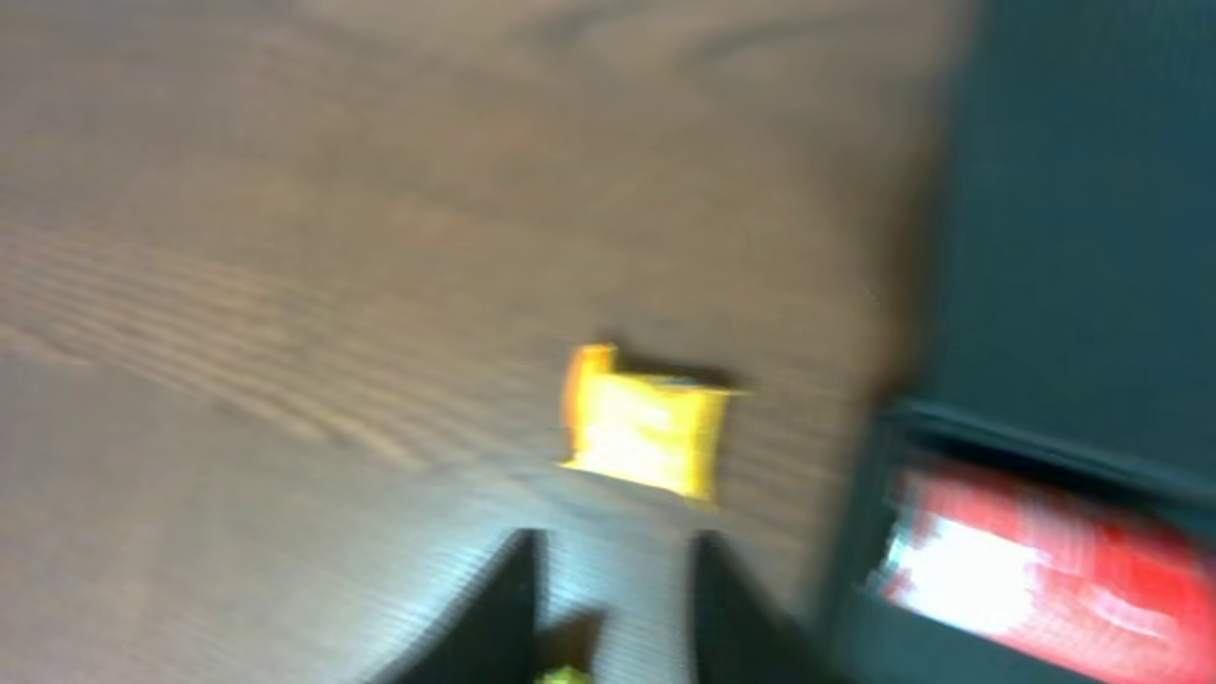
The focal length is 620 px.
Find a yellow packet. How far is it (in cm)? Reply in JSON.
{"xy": [643, 418], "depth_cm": 29.1}
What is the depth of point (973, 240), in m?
0.256
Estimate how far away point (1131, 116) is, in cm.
28.8
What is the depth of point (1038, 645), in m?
0.225
